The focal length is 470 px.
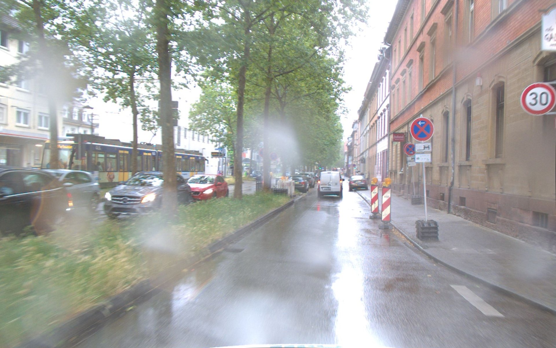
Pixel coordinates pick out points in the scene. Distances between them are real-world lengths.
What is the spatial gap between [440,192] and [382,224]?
19.0ft

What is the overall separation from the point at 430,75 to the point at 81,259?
19.9 meters

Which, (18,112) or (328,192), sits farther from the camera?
(18,112)

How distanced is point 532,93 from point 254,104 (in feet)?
100

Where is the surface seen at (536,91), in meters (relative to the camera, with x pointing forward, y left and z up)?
(8.91, -4.83, 1.44)

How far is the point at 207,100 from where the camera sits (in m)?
52.5

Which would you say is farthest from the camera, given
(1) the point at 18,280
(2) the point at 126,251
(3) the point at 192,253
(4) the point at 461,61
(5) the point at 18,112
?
(5) the point at 18,112

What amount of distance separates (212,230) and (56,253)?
407 cm

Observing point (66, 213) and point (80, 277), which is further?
point (66, 213)

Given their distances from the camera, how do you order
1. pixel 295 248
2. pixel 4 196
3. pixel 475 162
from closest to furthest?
1. pixel 4 196
2. pixel 295 248
3. pixel 475 162

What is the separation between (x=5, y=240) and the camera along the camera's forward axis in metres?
6.00

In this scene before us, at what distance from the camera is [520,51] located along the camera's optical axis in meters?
8.88

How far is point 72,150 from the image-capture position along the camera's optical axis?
2742 centimetres

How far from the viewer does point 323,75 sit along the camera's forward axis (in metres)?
29.1

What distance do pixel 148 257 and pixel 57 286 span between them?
213cm

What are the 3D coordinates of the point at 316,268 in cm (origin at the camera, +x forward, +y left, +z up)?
(795, -57, -157)

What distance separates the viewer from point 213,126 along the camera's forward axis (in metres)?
53.2

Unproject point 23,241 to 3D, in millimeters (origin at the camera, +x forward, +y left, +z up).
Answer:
(7419, 4106, -1056)

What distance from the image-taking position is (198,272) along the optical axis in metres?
8.12

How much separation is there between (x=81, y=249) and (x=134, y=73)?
2257cm

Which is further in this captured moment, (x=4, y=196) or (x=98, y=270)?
(x=4, y=196)

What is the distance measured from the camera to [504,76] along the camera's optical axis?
903 centimetres

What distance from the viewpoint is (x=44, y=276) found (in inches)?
213
